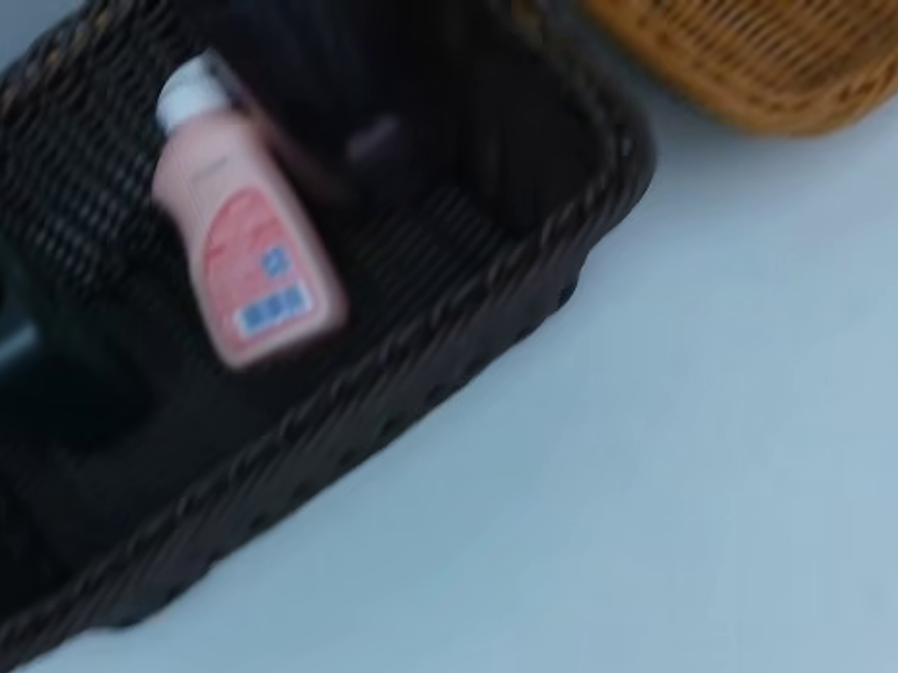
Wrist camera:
The real-world width of the pink bottle is close to two inches.
The actual length of the pink bottle is close to four inches.
